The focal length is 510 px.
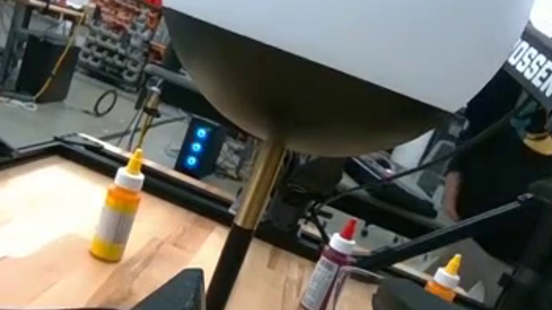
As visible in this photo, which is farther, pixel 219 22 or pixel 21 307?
pixel 21 307

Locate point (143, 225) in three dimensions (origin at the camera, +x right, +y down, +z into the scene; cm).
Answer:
(-18.2, 9.7, 68.5)

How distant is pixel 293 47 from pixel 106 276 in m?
0.376

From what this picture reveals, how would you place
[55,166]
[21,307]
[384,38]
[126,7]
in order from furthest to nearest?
1. [126,7]
2. [55,166]
3. [21,307]
4. [384,38]

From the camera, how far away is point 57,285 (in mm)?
469

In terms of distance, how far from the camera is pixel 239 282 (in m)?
0.621

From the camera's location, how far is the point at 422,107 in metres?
0.265

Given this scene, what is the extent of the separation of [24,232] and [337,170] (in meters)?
0.444

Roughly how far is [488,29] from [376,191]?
23.24 inches

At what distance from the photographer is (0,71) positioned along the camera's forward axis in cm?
378.0

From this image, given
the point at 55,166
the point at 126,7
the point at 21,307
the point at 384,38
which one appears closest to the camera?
the point at 384,38

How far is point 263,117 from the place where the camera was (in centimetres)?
28.4

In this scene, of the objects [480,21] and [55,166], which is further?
[55,166]

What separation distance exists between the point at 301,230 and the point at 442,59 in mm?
617

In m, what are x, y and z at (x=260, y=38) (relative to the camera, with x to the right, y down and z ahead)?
(-0.008, -0.055, 0.249)

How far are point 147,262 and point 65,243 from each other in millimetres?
94

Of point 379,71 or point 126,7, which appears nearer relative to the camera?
point 379,71

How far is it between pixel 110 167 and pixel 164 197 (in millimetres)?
109

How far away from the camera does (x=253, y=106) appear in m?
0.281

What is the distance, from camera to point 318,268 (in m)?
0.625

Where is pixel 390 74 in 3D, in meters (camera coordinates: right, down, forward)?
(0.054, -0.038, 0.252)

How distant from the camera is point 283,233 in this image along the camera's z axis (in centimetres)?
81.6

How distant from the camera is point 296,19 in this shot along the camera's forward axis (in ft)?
0.806
